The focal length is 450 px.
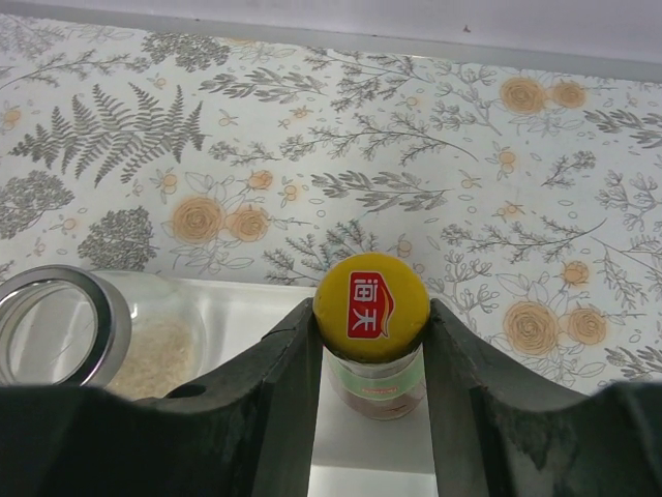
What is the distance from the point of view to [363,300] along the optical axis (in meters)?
0.12

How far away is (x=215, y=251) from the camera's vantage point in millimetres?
345

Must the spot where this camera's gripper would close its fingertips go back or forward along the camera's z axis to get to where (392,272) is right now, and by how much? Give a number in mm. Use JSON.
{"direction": "back", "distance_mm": 23}

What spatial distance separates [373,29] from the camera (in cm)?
41.5

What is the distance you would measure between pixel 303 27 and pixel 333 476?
380mm

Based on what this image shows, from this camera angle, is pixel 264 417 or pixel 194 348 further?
pixel 194 348

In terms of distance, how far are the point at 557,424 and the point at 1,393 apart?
4.7 centimetres

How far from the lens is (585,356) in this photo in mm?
294

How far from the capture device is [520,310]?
1.015ft

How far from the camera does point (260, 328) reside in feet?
1.05

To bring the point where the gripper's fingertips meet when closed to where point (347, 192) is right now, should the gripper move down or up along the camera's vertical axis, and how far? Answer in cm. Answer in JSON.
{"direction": "up", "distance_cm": 6.4}

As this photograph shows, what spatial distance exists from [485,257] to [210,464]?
0.990 feet

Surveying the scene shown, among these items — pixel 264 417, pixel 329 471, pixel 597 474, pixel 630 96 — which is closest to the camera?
pixel 597 474

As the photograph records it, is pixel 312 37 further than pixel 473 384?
Yes

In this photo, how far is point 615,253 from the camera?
318mm

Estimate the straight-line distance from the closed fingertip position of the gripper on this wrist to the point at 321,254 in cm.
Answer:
19.0

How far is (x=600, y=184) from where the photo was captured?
0.34 m

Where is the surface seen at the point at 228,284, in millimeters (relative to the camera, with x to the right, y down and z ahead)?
(-74, 26, 333)

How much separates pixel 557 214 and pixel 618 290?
71 millimetres

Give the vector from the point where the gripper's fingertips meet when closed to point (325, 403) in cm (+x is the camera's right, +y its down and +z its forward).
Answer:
(-1.8, 8.3, 14.9)

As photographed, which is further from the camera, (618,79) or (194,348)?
(618,79)

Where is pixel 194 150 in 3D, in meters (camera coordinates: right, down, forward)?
(-0.110, -0.080, 0.378)

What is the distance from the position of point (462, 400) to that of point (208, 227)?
0.30 m

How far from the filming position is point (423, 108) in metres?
0.38

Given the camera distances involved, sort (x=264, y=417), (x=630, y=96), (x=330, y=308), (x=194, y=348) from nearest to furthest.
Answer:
(x=264, y=417), (x=330, y=308), (x=194, y=348), (x=630, y=96)

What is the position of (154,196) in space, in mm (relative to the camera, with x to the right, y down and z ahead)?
(-138, -41, 366)

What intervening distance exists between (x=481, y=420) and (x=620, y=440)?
0.03 metres
